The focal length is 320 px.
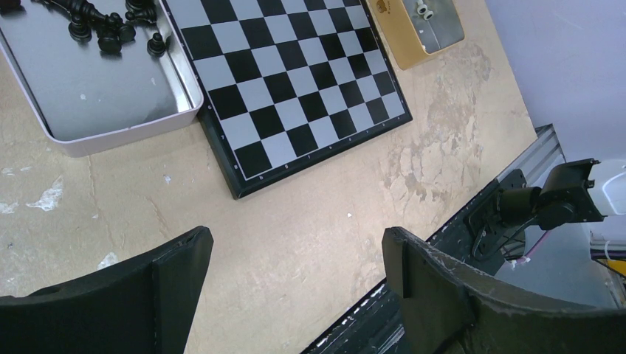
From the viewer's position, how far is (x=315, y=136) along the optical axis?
0.368 m

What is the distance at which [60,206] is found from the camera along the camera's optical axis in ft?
0.832

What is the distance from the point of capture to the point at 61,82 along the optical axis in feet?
0.861

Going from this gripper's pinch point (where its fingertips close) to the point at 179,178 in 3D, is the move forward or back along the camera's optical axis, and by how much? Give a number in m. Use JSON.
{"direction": "forward", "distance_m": 0.154}

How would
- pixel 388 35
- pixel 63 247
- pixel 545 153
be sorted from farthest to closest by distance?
pixel 545 153 > pixel 388 35 > pixel 63 247

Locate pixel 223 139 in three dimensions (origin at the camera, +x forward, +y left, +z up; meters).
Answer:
(0.313, 0.093, 0.040)

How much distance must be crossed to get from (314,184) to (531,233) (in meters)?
0.469

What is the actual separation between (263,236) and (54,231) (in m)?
0.176

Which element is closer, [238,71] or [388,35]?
[238,71]

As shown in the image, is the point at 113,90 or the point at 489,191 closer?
the point at 113,90

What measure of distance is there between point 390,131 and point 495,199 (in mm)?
242

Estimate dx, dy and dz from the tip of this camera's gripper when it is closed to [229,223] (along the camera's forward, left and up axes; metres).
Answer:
(0.172, 0.082, -0.019)

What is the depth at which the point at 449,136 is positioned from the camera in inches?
20.56

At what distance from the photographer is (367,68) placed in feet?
1.394

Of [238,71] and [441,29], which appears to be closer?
[238,71]

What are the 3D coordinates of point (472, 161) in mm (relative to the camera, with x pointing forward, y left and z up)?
(545, -266, 33)

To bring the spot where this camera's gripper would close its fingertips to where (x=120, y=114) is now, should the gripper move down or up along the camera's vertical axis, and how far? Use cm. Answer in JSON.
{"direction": "up", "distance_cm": 8.4}

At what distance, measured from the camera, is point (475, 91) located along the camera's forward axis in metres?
0.580

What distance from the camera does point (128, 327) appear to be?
81mm

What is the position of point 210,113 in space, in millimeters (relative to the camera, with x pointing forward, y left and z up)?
(310, 105, 65)

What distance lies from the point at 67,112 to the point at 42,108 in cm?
1.6

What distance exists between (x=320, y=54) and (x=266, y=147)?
14.2 centimetres

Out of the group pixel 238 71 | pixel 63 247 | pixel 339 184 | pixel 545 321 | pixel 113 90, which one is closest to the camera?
pixel 545 321

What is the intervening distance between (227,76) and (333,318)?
29.2 cm

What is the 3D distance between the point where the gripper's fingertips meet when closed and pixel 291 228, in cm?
21.0

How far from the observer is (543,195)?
0.458m

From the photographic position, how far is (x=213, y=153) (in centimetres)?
31.9
